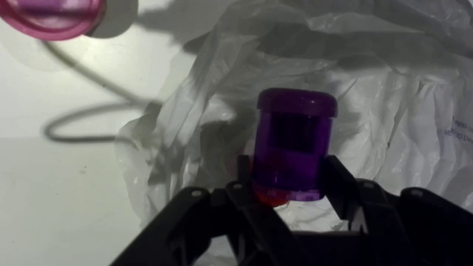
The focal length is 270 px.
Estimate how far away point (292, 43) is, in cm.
21.4
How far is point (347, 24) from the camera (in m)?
0.168
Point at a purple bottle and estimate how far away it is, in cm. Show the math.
Pixel: (292, 147)
Edge pixels: (289, 200), (298, 89)
Apparent span = √((298 - 289)² + (200 - 89)²) = 111 px
Actual span ≈ 5.8 cm
Depth = focal length × actual span / apparent span = 270 × 5.8 / 111 = 14.1 cm
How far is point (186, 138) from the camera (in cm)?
17.8
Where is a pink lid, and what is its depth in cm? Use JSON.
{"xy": [51, 19], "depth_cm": 13.4}
